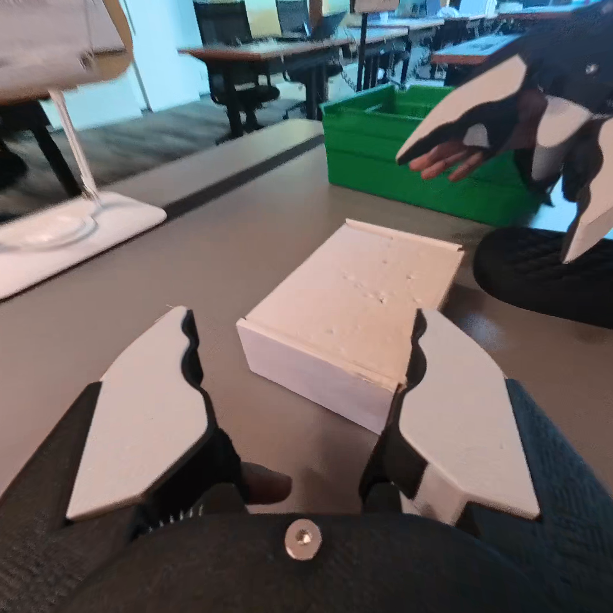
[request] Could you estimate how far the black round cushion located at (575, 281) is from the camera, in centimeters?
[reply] It's 26.6 cm away.
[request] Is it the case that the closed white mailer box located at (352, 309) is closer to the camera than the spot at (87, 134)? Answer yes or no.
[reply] yes
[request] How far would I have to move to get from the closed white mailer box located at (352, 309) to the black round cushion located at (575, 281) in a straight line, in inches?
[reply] About 8.4 in.
